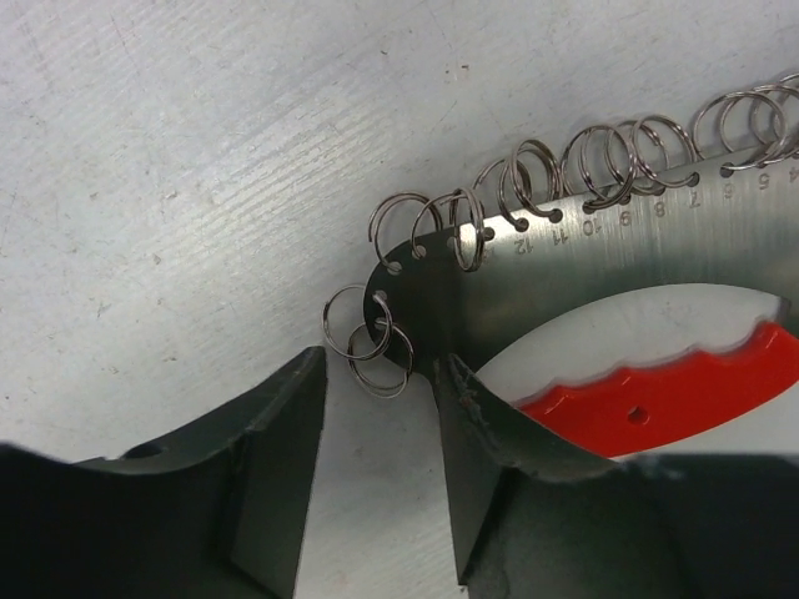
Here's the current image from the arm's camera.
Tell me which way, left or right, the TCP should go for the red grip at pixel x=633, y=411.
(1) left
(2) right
2
